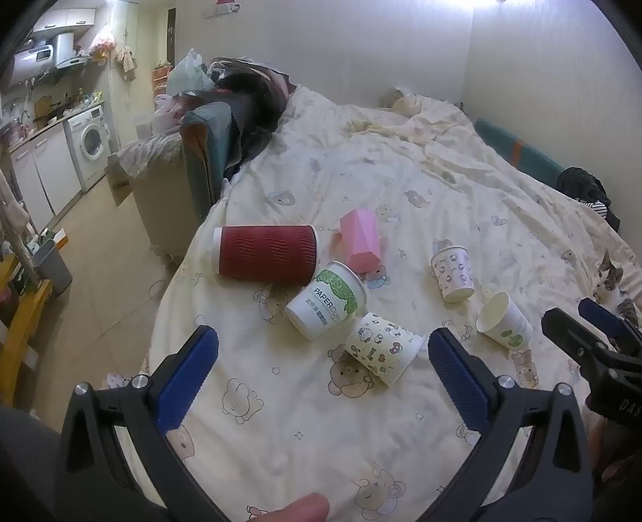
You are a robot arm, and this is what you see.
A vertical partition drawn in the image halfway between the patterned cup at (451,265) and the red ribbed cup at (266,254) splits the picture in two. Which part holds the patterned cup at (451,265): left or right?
right
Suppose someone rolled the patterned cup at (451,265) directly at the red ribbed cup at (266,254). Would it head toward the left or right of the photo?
left
